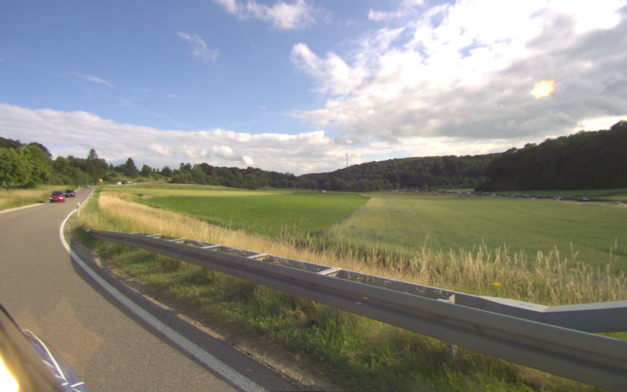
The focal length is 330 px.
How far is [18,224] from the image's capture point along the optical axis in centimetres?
1882

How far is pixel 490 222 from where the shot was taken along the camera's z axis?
5937 centimetres

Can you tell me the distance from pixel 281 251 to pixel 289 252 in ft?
2.71

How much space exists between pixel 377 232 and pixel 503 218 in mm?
51328

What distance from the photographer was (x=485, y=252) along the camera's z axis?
25.5 meters

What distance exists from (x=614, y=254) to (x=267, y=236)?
28725mm

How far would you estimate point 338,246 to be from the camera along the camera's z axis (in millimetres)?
22640

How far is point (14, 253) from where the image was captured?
940 centimetres

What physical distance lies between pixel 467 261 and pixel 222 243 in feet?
54.9

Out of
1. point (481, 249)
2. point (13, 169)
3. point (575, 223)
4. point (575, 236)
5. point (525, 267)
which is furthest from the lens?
point (13, 169)

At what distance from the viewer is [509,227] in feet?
163

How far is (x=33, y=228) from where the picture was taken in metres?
17.0

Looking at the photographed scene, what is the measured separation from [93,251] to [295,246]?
1672cm

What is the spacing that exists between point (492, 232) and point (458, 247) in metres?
17.8

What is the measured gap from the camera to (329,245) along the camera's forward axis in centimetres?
2295

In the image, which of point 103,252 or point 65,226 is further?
point 65,226

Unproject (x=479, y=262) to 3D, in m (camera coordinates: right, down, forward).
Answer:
(11.11, 4.30, 21.23)

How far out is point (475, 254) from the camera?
23.7 metres

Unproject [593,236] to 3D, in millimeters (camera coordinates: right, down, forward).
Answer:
(35435, 4984, 40552)

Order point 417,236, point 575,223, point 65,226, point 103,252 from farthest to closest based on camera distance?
point 575,223 → point 417,236 → point 65,226 → point 103,252

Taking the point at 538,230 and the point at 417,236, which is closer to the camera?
the point at 417,236

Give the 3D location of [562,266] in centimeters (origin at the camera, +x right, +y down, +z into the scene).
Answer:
(1722, 471, 2208)

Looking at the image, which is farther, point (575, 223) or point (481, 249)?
point (575, 223)
